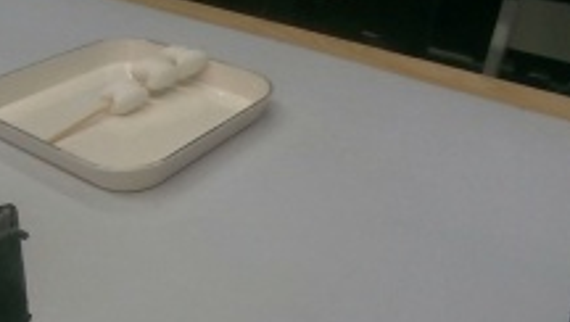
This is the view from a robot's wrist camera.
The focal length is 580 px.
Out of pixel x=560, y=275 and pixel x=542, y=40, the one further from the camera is pixel x=542, y=40.
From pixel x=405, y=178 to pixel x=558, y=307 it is 10.7 cm.
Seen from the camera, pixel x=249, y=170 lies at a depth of 32.0 cm.
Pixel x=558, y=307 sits 24.6 cm from the camera.
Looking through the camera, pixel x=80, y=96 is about 38.1 cm away.
